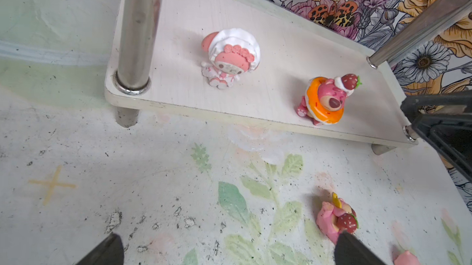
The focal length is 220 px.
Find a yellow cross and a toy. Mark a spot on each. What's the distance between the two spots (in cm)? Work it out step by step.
Yellow cross: at (52, 183), depth ≈ 19.1 cm
Toy: at (231, 46), depth ≈ 19.6 cm
Difference in the image plane ≈ 19.1 cm
Depth difference = 19.6 - 19.1 = 0.5 cm
Distance = sqrt(difference in the image plane^2 + depth difference^2) = sqrt(19.1^2 + 0.5^2) = 19.1 cm
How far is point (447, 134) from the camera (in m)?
0.208
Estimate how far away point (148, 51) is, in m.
0.167
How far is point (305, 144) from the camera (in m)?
0.360
